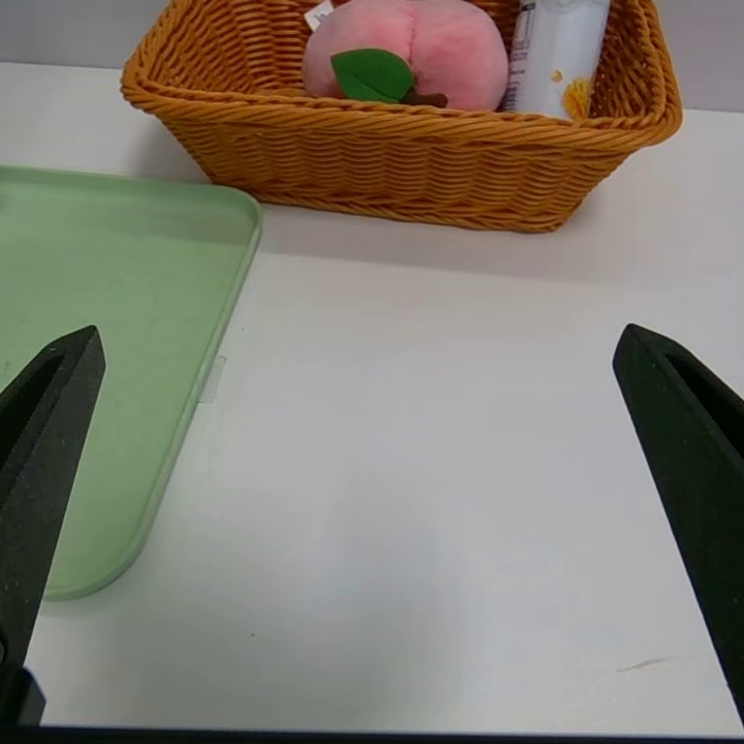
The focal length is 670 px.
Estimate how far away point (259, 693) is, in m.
0.240
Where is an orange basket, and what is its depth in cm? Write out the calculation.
Location: (420, 163)
Edges: (156, 115), (681, 115)
Size in the image = 681 - 156 = 525 px
Real size ≈ 26.2 cm
Distance from the camera = focal length × real size / size in the image = 670 × 26.2 / 525 = 33.4 cm
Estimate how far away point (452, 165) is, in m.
0.358
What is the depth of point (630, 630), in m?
0.252
